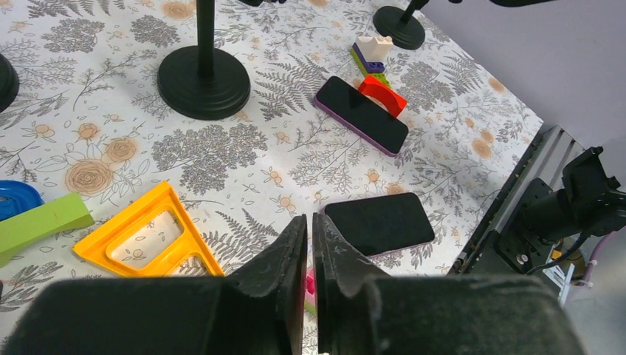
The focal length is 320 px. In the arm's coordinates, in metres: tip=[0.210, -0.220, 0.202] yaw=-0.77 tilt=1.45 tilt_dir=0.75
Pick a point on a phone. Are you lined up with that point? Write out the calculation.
Phone: pixel (339, 100)
Where the gripper would land if it went straight down: (247, 302)
Offset right in the picture ~ 0.101 m
Offset up in the picture ~ 0.286 m
Picture right, in the arm's axes = (cos(yaw), sin(yaw)) = (cos(-0.77), sin(-0.77)) = (0.718, -0.696)
Picture up, in the arm's axes = (-sin(yaw), cos(yaw)) = (0.696, 0.718)
Move = offset right * picture right + offset up * picture up = 0.101 * (0.718, -0.696) + 0.286 * (0.696, 0.718) = (0.272, 0.135) m
Target = tip + move = (0.210, -0.220) + (0.272, 0.135) = (0.482, -0.085) m
Length of the move = sqrt(0.272**2 + 0.135**2) = 0.304 m
Lined up (within 0.02 m)? 0.304 >= 0.02, so no
